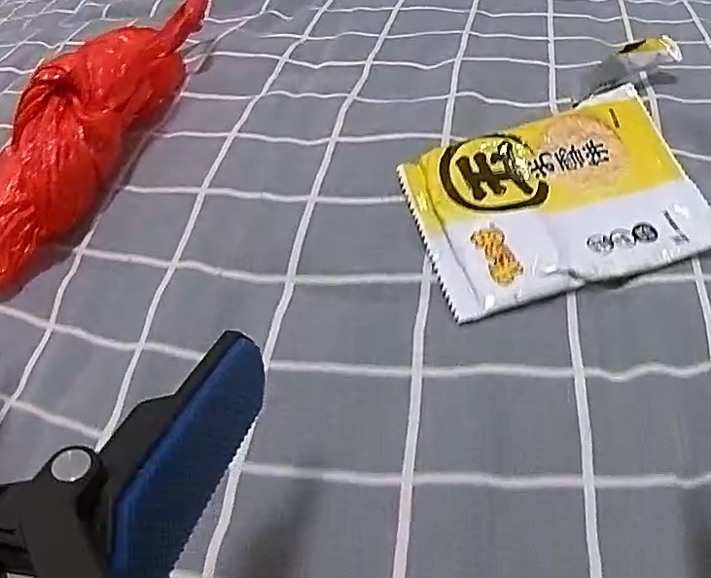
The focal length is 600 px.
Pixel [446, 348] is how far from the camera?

Around 186 millimetres.

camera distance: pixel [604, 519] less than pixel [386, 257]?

yes

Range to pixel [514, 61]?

292 millimetres from the camera.

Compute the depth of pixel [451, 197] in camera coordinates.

The depth is 217 millimetres.

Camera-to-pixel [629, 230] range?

About 202 millimetres from the camera.

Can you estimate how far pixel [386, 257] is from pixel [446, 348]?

Just about 44 millimetres.

